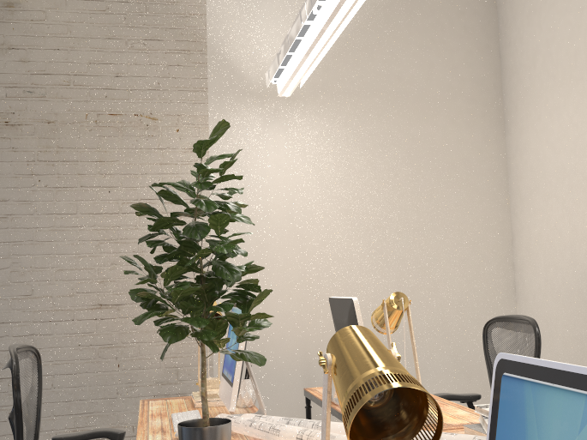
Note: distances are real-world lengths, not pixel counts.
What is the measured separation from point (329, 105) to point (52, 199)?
1764 mm

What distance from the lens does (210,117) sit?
4.68 m

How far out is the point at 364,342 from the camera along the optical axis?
42.9 inches

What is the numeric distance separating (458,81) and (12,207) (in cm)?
289

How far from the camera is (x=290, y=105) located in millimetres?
4782

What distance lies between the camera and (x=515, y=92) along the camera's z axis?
4876 mm

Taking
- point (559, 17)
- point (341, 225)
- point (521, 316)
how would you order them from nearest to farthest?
point (521, 316)
point (559, 17)
point (341, 225)

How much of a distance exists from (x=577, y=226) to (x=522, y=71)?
1155 millimetres

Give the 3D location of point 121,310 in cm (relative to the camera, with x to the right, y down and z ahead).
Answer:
(-99, 52, 449)

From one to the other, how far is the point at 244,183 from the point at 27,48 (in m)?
1.49

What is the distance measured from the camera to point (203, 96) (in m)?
4.68

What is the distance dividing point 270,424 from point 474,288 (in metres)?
2.55

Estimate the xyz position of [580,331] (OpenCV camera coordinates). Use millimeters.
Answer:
(1605, 624, 4187)

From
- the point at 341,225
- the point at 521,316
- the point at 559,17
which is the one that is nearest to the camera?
the point at 521,316

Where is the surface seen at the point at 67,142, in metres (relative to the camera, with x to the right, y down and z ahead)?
(-1.32, -0.45, 4.52)

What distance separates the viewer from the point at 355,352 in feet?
3.50

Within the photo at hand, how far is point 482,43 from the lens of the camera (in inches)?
199

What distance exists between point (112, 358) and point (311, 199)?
59.2 inches

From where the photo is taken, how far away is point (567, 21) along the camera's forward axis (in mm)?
4230

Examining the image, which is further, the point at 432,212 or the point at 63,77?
the point at 432,212

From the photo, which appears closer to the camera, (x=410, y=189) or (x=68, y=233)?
(x=68, y=233)

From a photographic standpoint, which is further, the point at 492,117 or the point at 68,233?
the point at 492,117

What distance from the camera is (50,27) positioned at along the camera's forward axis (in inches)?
179
